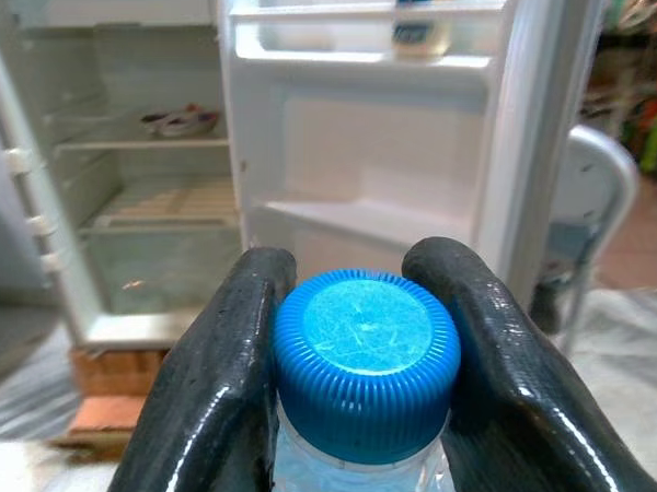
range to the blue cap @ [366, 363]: 6.5 cm
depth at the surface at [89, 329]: 93.6 cm
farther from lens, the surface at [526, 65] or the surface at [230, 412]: The surface at [526, 65]
